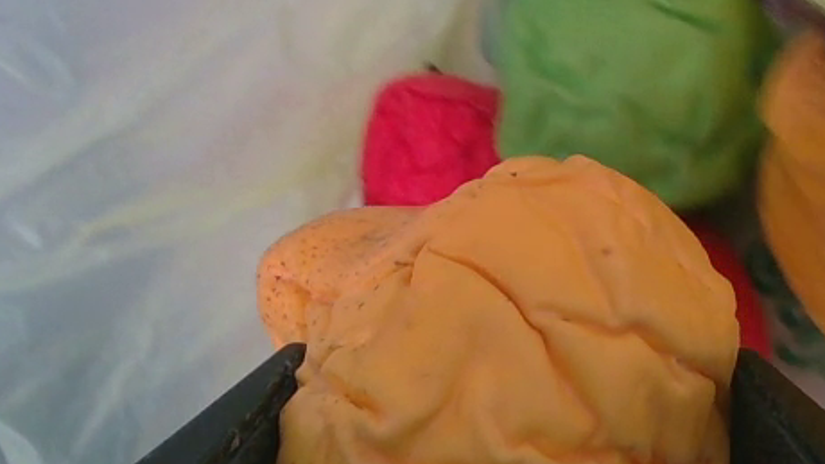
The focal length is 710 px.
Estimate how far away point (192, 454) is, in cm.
6.5
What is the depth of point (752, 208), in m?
0.185
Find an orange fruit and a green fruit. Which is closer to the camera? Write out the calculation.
Orange fruit: at (508, 386), depth ≈ 7.1 cm
Green fruit: at (632, 72), depth ≈ 14.6 cm
Depths: 7.1 < 14.6
Closer: orange fruit
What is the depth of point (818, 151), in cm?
11.6
